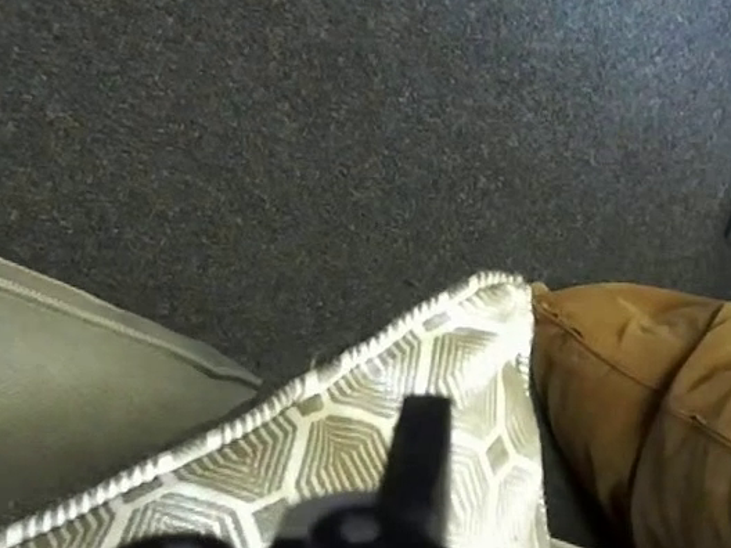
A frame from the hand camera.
Q: Estimate the distance between the camera and the surface at [224, 129].
(A) 38.2 in
(B) 82.5 in
A: A
Q: Estimate the distance between the camera and the surface at [53, 320].
(A) 31.4 in
(B) 18.5 in
A: B
Q: Estimate the distance between the camera and the surface at [550, 93].
(A) 31.4 in
(B) 45.2 in
A: B
Q: Estimate the distance between the camera and the surface at [465, 533].
(A) 20.7 in
(B) 13.5 in
A: B
